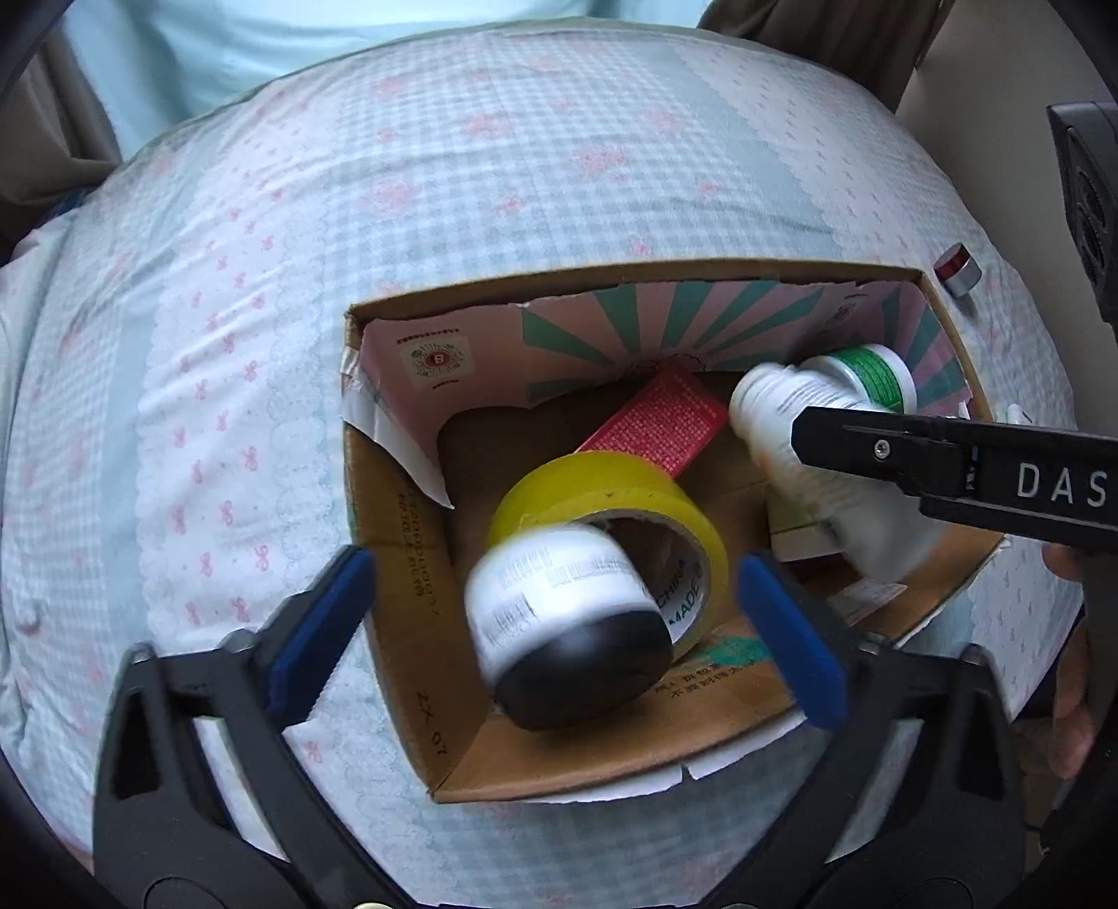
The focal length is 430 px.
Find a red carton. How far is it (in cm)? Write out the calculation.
Position in the image: (657, 420)
Endpoints: (627, 403), (690, 464)
Size in pixels = sqrt((690 - 627)**2 + (464 - 403)**2) = 88 px
Actual size ~ 4.0 cm
Depth = focal length * actual size / size in pixels = 430 * 4.0 / 88 = 19.5 cm
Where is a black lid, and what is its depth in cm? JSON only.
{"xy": [567, 623], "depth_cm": 10.7}
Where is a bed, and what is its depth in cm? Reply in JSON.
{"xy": [231, 364], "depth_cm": 23.1}
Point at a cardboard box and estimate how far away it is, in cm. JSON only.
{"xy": [413, 532], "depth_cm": 15.6}
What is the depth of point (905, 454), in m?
0.084
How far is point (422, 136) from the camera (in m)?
0.305
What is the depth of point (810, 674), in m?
0.067
